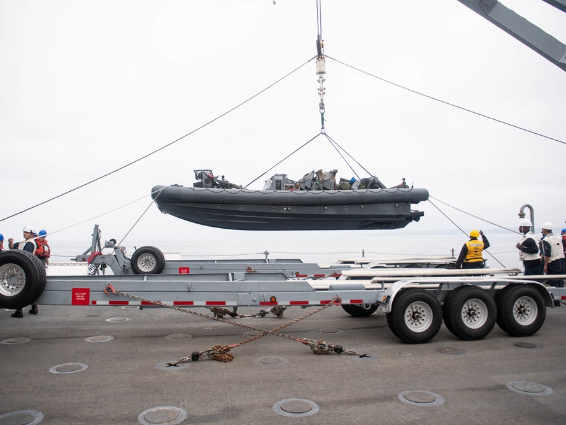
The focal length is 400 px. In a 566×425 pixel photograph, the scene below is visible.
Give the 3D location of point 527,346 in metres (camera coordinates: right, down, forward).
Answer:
(3.25, 1.78, 5.38)

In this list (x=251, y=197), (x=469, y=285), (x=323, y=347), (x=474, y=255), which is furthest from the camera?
(x=251, y=197)

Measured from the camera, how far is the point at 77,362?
457 centimetres

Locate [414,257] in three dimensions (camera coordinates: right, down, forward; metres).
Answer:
(2.92, 1.00, 8.92)

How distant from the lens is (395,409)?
11.1 ft

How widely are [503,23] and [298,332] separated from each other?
521 cm

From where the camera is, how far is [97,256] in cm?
883

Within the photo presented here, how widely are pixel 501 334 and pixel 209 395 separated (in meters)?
4.68

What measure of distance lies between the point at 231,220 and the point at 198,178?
140 centimetres

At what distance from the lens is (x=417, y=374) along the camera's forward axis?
4231 mm

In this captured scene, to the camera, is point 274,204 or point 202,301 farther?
point 274,204

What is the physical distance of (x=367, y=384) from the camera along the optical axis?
3.94m

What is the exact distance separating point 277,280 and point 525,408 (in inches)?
132

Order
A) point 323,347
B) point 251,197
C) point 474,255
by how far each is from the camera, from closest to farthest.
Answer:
1. point 323,347
2. point 474,255
3. point 251,197

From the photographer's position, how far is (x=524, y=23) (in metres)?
5.24

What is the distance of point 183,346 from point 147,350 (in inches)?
18.5

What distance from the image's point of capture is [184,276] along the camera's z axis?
20.6ft

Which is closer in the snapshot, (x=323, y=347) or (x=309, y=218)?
(x=323, y=347)

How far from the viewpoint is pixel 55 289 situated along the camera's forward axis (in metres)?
5.30

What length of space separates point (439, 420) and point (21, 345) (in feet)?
17.1

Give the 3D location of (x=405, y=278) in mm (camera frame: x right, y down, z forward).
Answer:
(1940, 1042, 6376)

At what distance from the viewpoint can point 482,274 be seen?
6592 mm

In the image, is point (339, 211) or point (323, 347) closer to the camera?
point (323, 347)
